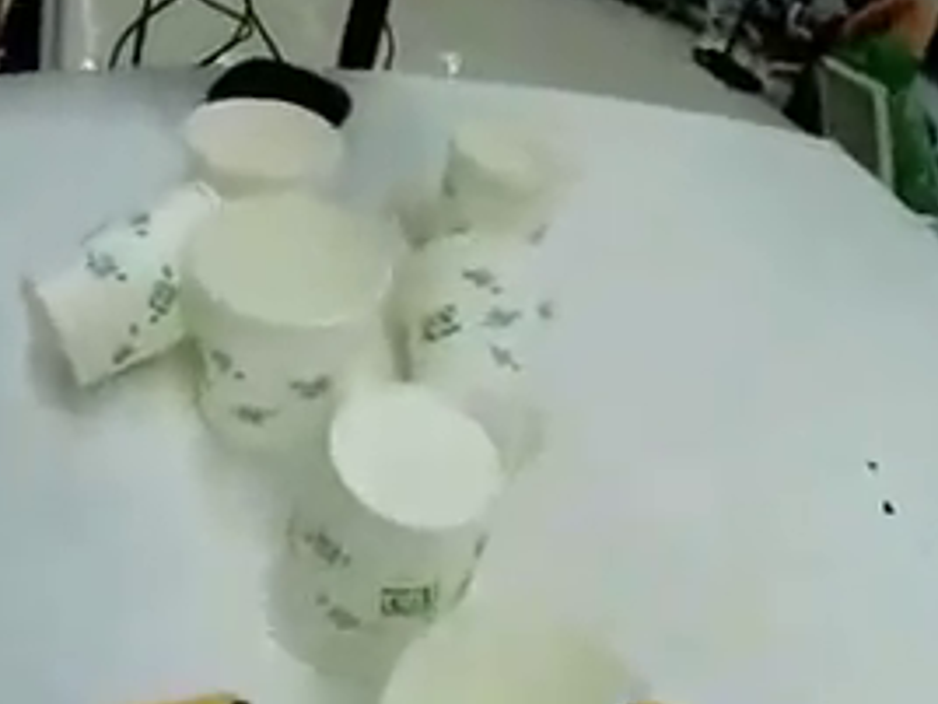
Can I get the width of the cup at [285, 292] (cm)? About 7.0cm, judging by the image.
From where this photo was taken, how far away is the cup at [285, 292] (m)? 0.245m, roughly.
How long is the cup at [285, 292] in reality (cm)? I make the cup at [285, 292] about 9.8cm.
